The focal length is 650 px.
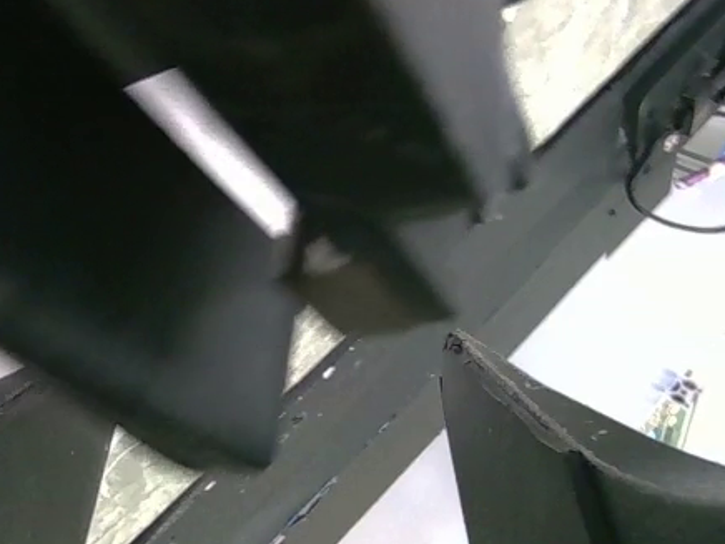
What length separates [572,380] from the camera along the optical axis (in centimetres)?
47.6

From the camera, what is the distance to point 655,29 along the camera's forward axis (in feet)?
1.04

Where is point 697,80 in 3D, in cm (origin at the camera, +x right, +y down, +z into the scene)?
(17.4, -10.0, 35.2)

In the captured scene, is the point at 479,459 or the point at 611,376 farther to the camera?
the point at 611,376

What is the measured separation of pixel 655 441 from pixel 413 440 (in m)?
0.26

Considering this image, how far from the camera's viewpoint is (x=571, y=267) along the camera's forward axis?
37.1cm

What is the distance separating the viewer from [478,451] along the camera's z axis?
4.74 inches

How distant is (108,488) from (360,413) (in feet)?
0.38

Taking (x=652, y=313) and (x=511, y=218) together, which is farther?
(x=652, y=313)

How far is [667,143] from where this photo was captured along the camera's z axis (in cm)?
36.7

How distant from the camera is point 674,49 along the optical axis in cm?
33.0

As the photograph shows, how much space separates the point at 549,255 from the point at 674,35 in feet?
0.40

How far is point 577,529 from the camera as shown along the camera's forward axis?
0.08 meters

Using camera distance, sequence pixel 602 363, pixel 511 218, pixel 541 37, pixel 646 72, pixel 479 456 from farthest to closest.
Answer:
pixel 602 363, pixel 646 72, pixel 511 218, pixel 541 37, pixel 479 456

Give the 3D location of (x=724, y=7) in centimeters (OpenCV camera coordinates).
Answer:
(18.1, -13.3, 33.9)

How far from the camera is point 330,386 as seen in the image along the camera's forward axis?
271 millimetres

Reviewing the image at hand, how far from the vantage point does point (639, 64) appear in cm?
32.0

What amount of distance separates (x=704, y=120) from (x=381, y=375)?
24.9 centimetres

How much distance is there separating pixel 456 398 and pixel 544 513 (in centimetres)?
5.1

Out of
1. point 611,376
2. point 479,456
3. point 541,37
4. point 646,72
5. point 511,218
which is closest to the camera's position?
point 479,456

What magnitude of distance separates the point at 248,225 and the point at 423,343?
0.25 m

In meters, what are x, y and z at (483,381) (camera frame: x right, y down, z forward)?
(0.021, 0.019, 0.117)

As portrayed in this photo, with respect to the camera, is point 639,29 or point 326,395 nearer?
point 326,395
